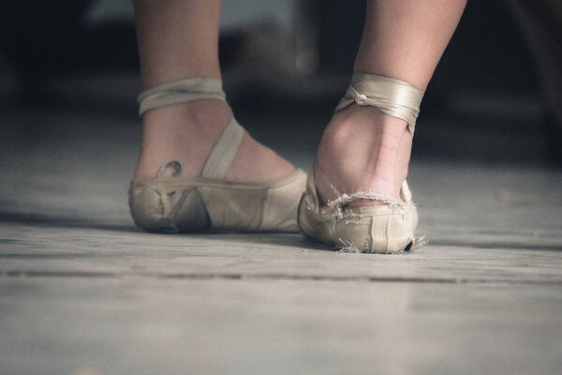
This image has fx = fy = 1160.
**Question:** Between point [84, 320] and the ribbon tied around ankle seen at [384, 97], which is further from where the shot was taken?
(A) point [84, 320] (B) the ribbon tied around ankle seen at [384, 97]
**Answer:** B

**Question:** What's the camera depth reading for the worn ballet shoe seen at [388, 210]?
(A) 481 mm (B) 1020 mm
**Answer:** B

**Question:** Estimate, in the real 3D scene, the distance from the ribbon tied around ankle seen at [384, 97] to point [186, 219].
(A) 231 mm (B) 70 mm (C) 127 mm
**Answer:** A

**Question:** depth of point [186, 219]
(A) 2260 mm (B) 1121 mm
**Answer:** B

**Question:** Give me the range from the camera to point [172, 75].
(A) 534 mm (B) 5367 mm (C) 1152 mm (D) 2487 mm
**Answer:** C

